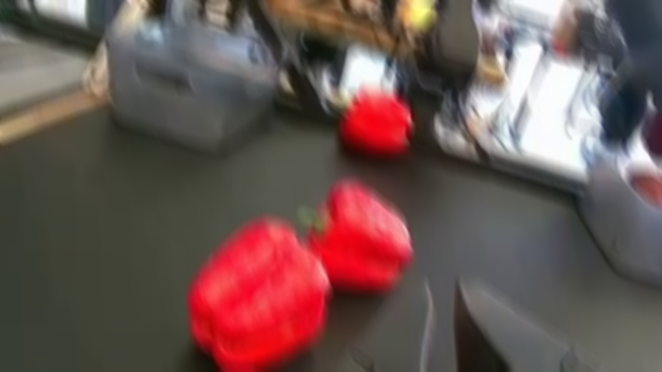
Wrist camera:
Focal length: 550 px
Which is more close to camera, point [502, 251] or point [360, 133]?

Point [502, 251].

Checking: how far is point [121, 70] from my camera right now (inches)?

23 inches.

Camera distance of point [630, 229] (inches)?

21 inches.

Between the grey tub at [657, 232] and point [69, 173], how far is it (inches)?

22 inches.

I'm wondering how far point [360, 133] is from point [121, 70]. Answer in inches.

10 inches.

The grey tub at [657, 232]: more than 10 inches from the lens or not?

Yes.

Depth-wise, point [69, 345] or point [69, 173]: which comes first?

Point [69, 345].

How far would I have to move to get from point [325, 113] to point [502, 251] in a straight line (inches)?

13 inches.

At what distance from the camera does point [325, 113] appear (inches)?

30 inches.

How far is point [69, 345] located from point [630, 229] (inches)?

20 inches.

